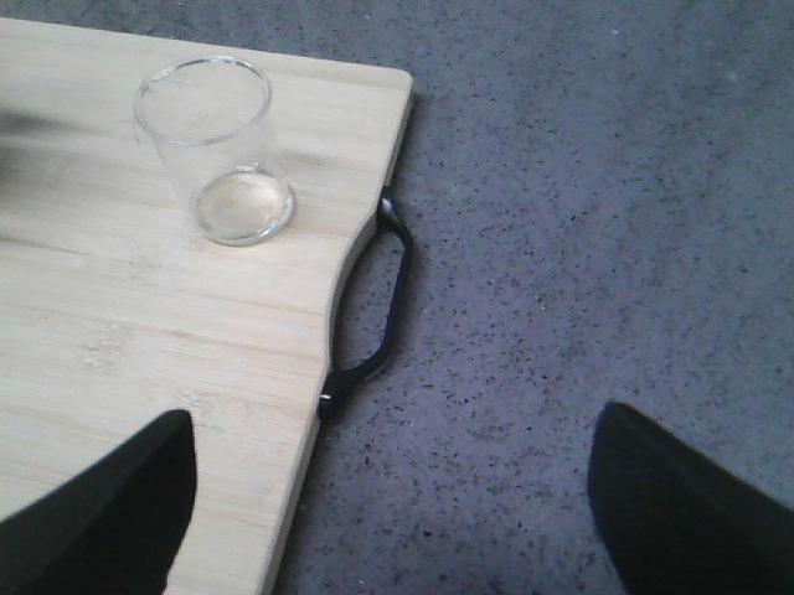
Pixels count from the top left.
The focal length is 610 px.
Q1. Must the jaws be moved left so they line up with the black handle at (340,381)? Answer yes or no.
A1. yes

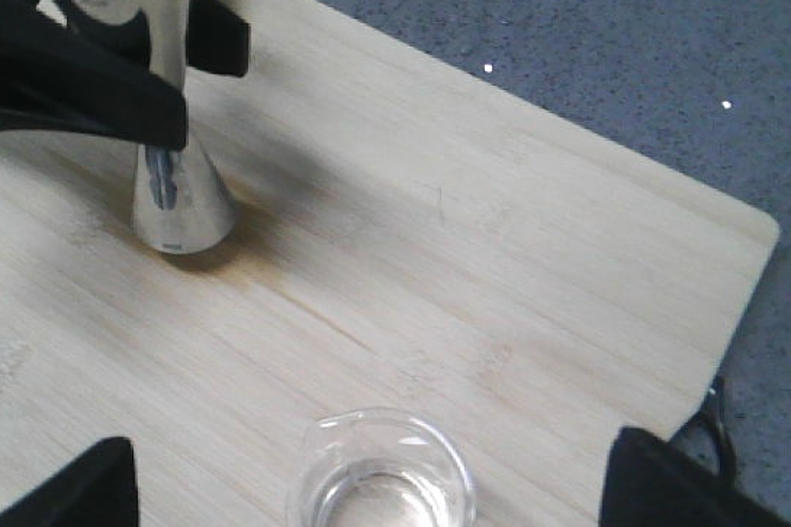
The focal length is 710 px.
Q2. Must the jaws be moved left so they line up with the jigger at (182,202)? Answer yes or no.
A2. yes

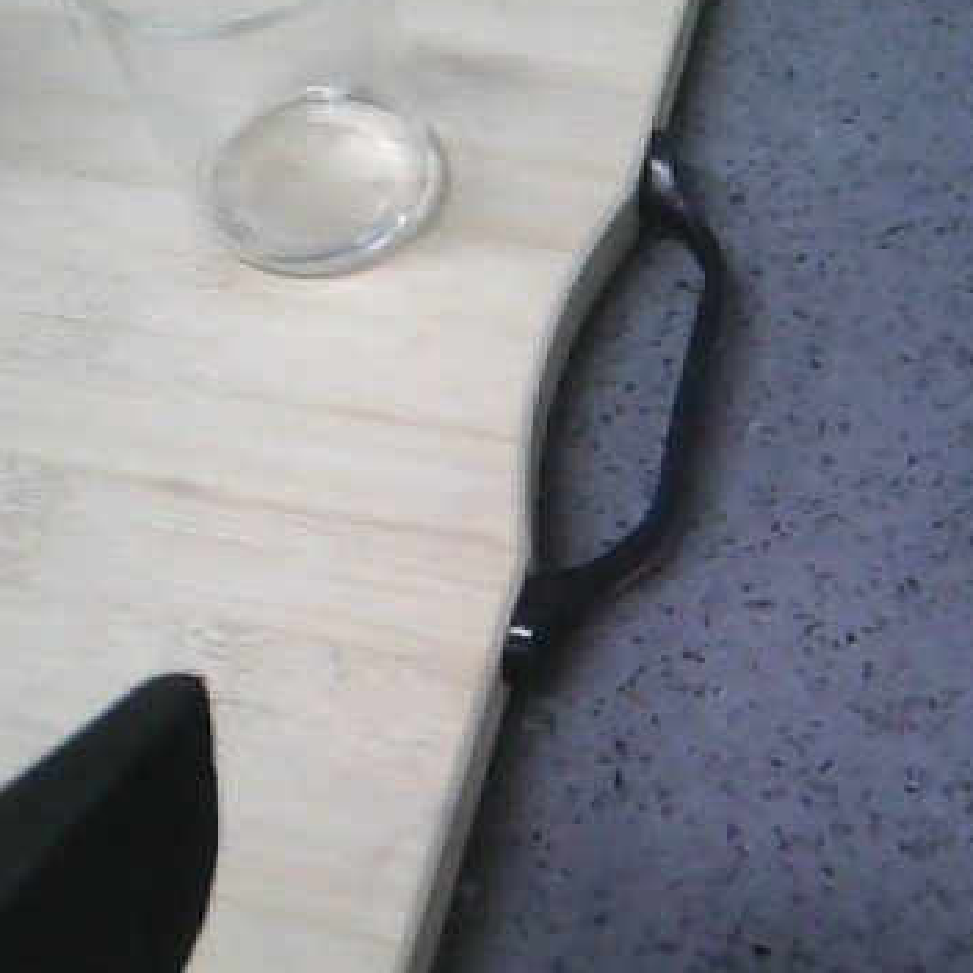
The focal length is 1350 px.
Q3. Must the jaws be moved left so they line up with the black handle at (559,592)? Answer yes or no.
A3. yes

